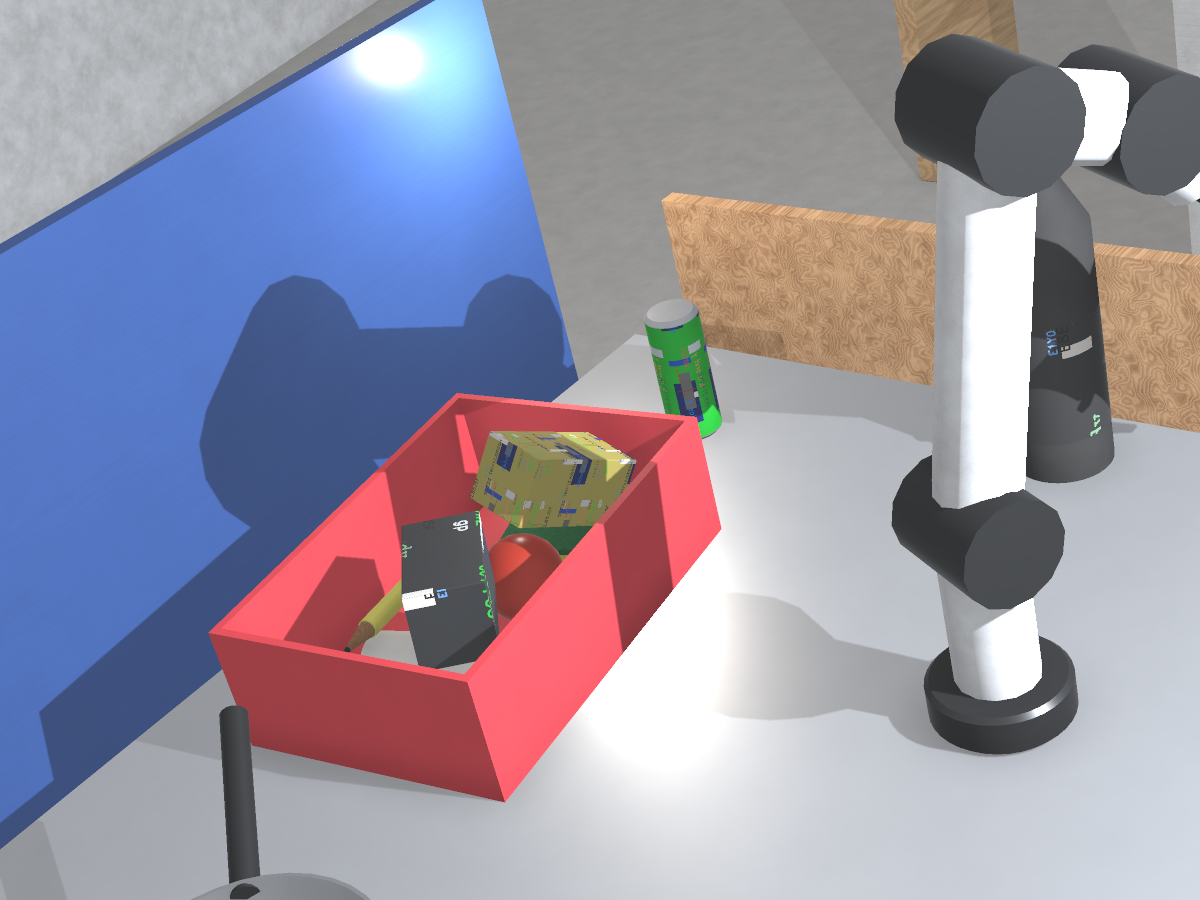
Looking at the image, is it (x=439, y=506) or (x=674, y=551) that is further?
(x=439, y=506)

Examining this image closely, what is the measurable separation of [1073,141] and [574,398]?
2.903 ft

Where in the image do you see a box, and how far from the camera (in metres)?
[550, 478], 1.744 metres

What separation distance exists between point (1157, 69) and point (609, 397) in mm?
826

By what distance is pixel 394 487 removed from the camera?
1.849 m

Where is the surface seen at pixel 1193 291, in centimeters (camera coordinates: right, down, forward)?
(54.3, -14.5, 186.9)

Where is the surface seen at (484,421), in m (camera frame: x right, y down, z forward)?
(-0.109, -0.027, 1.921)

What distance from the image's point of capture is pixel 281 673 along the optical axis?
1.647 meters

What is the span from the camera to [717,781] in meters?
1.559

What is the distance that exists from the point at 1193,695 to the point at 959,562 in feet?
0.791

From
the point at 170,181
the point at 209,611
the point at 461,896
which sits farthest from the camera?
the point at 209,611

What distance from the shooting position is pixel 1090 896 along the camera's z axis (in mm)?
1376

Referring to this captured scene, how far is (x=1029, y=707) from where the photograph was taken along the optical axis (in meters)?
1.500

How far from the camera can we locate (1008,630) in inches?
58.35

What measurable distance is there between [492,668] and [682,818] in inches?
7.21

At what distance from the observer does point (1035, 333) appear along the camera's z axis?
172.6 cm

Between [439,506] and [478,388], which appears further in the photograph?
[478,388]

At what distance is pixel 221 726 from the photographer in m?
1.518
